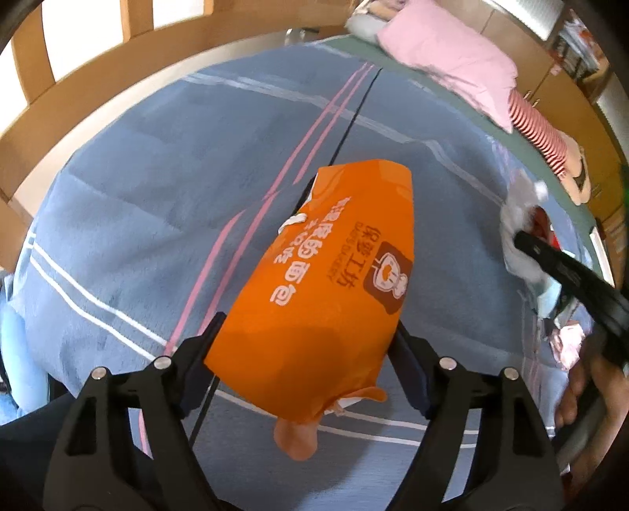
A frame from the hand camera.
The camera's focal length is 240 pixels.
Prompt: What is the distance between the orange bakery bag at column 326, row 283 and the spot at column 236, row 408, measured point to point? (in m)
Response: 0.10 meters.

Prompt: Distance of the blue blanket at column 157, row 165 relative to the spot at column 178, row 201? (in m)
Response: 0.05 meters.

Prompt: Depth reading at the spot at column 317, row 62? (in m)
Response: 0.34 meters.

